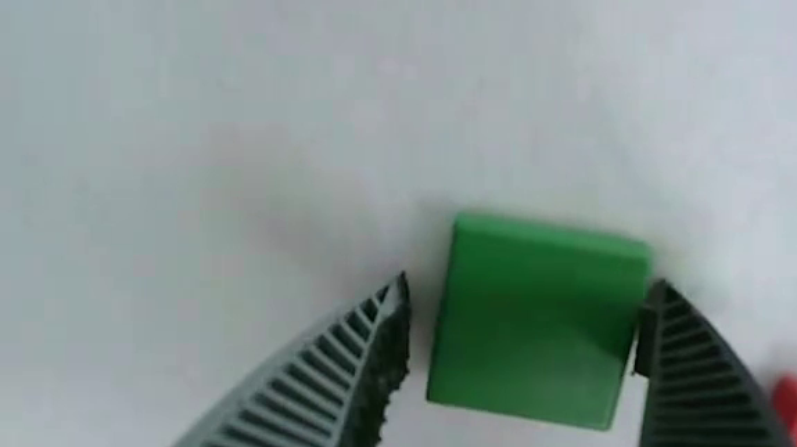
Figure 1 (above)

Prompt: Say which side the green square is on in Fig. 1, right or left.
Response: right

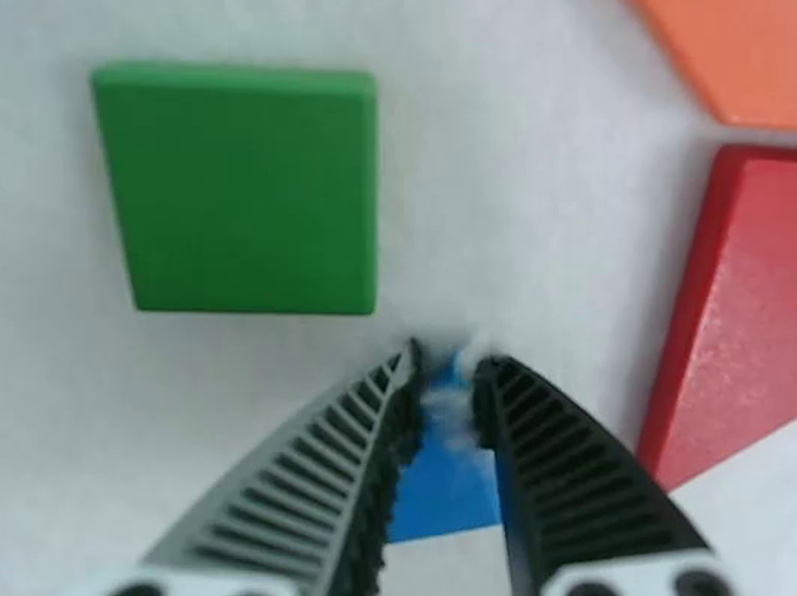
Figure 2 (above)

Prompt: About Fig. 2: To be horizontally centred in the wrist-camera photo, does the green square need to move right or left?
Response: right

